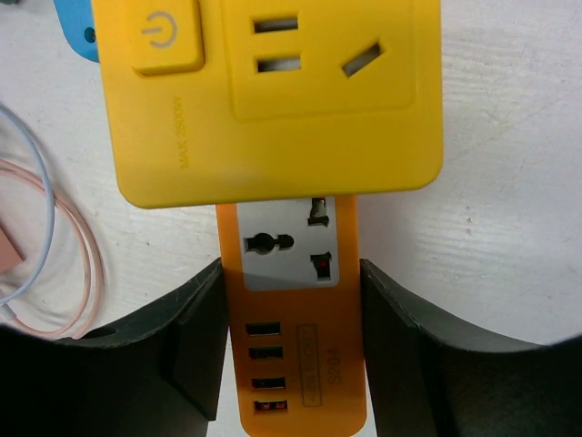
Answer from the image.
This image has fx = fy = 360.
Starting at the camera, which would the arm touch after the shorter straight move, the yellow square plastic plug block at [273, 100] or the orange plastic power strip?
the yellow square plastic plug block
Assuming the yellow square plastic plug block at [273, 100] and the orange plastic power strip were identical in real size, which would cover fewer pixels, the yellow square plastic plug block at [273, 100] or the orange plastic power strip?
the orange plastic power strip
